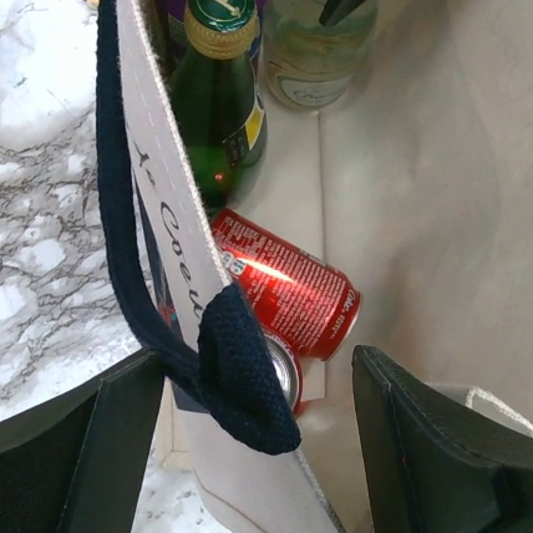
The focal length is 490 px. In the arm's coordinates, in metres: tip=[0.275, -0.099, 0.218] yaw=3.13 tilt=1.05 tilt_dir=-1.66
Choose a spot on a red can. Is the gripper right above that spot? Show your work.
Red can: pixel (304, 299)
Spot straight below the gripper: (256, 357)
Error right in the image ~ 0.046 m
Error up in the image ~ 0.043 m
Image right, in the arm's axes = (cos(yaw), sin(yaw)) = (cos(3.13), sin(3.13)) = (-1.000, 0.012)
Image up, in the arm's axes = (-sin(yaw), cos(yaw)) = (-0.012, -1.000)
Move = error right * image right + error up * image up = 0.046 * (-1.000, 0.012) + 0.043 * (-0.012, -1.000) = (-0.047, -0.042) m
Target = tip + move = (0.275, -0.099) + (-0.047, -0.042) = (0.228, -0.141) m
Distance to move = sqrt((-0.047)**2 + (-0.042)**2) = 0.063 m
Lined up (within 0.02 m)? 0.063 >= 0.02, so no
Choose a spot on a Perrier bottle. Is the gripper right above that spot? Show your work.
Perrier bottle: pixel (218, 108)
Spot straight below the gripper: (256, 357)
Error right in the image ~ -0.011 m
Error up in the image ~ 0.122 m
Image right, in the arm's axes = (cos(yaw), sin(yaw)) = (cos(3.13), sin(3.13)) = (-1.000, 0.012)
Image up, in the arm's axes = (-sin(yaw), cos(yaw)) = (-0.012, -1.000)
Move = error right * image right + error up * image up = -0.011 * (-1.000, 0.012) + 0.122 * (-0.012, -1.000) = (0.010, -0.122) m
Target = tip + move = (0.275, -0.099) + (0.010, -0.122) = (0.285, -0.221) m
Distance to move = sqrt(0.010**2 + (-0.122)**2) = 0.122 m
Lined up (within 0.02 m)? 0.122 >= 0.02, so no
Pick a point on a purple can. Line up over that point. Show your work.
Purple can: pixel (171, 10)
Spot straight below the gripper: (256, 357)
Error right in the image ~ -0.037 m
Error up in the image ~ 0.186 m
Image right, in the arm's axes = (cos(yaw), sin(yaw)) = (cos(3.13), sin(3.13)) = (-1.000, 0.012)
Image up, in the arm's axes = (-sin(yaw), cos(yaw)) = (-0.012, -1.000)
Move = error right * image right + error up * image up = -0.037 * (-1.000, 0.012) + 0.186 * (-0.012, -1.000) = (0.035, -0.186) m
Target = tip + move = (0.275, -0.099) + (0.035, -0.186) = (0.310, -0.285) m
Distance to move = sqrt(0.035**2 + (-0.186)**2) = 0.189 m
Lined up before the move (within 0.02 m)? 0.189 >= 0.02, so no
